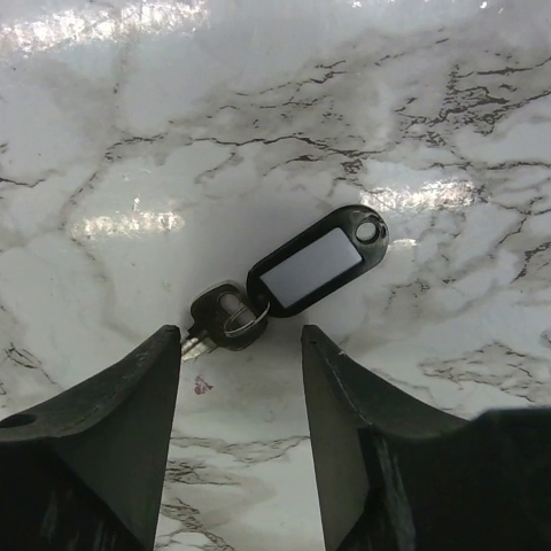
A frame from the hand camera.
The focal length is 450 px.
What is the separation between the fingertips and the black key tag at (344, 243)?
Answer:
4.6 cm in a straight line.
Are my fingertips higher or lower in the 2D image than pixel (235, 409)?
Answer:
In the 2D image, the fingertips appear higher than pixel (235, 409).
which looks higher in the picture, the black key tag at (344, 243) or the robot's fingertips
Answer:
The black key tag at (344, 243) is higher in the picture.
